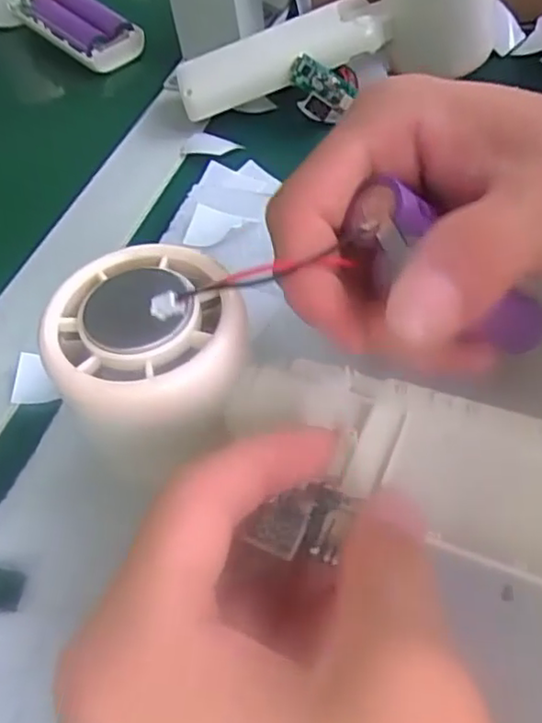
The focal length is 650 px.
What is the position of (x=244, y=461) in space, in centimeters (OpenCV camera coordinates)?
(-0.6, 2.2, 14.3)

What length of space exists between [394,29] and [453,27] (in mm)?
43

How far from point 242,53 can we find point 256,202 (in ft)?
0.345

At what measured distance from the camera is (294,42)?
0.325 meters

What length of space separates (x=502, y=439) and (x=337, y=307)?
60 mm

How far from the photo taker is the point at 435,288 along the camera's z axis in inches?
5.27

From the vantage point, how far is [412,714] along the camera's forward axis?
95 millimetres

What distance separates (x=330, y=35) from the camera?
12.57 inches

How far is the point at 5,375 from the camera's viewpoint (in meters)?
0.254

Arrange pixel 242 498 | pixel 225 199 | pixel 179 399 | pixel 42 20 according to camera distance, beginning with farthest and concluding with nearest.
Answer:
pixel 42 20
pixel 225 199
pixel 179 399
pixel 242 498

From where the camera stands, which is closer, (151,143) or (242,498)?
(242,498)

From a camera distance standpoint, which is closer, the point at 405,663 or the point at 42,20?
the point at 405,663

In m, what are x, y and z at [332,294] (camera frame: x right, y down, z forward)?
(0.015, -0.016, 0.154)

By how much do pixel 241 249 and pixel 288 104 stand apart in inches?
4.81

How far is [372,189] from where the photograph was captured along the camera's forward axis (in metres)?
0.162

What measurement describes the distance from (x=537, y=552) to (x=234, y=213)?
18.0 cm

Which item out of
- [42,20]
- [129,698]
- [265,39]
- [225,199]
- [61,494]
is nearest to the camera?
[129,698]

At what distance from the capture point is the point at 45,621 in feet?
0.603

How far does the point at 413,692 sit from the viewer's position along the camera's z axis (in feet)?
0.319

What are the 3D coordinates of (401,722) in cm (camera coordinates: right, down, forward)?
(1.9, 5.2, 9.4)

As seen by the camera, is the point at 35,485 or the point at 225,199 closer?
the point at 35,485

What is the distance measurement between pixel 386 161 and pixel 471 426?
74 millimetres

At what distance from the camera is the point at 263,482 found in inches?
5.58
